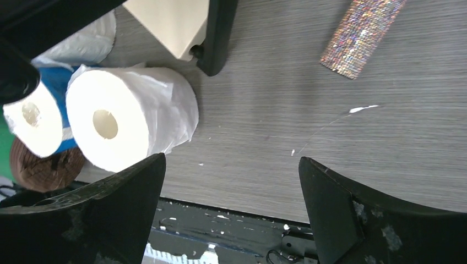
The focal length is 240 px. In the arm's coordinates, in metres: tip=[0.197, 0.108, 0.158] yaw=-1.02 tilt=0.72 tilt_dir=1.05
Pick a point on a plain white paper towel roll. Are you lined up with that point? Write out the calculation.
Plain white paper towel roll: pixel (131, 104)
Going straight down, the gripper lands at: (280, 117)
Offset right in the picture ~ -0.121 m
Offset up in the picture ~ 0.021 m
Picture right, in the arm's axes = (cos(yaw), sin(yaw)) = (cos(-1.02), sin(-1.02)) = (0.523, -0.852)
Picture up, in the arm's axes = (-sin(yaw), cos(yaw)) = (0.852, 0.523)
Move = offset right * picture right + offset up * picture up = -0.121 * (0.523, -0.852) + 0.021 * (0.852, 0.523) = (-0.045, 0.114) m
Goal = tip + move = (0.197, 0.108) + (-0.045, 0.114) = (0.152, 0.222) m
Length of the move = sqrt((-0.045)**2 + 0.114**2) = 0.123 m
Lined up (within 0.02 m)? 0.123 >= 0.02, so no
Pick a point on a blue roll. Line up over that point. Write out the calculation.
Blue roll: pixel (36, 117)
Going straight down, the gripper lands at: (280, 117)
Offset right in the picture ~ -0.275 m
Offset up in the picture ~ -0.004 m
Picture right, in the arm's axes = (cos(yaw), sin(yaw)) = (cos(-1.02), sin(-1.02)) = (0.523, -0.852)
Picture up, in the arm's axes = (-sin(yaw), cos(yaw)) = (0.852, 0.523)
Move = offset right * picture right + offset up * picture up = -0.275 * (0.523, -0.852) + (-0.004) * (0.852, 0.523) = (-0.147, 0.232) m
Goal = tip + move = (0.197, 0.108) + (-0.147, 0.232) = (0.050, 0.340) m
Length of the move = sqrt((-0.147)**2 + 0.232**2) = 0.275 m
Lined up before the move (within 0.02 m)? 0.275 >= 0.02, so no
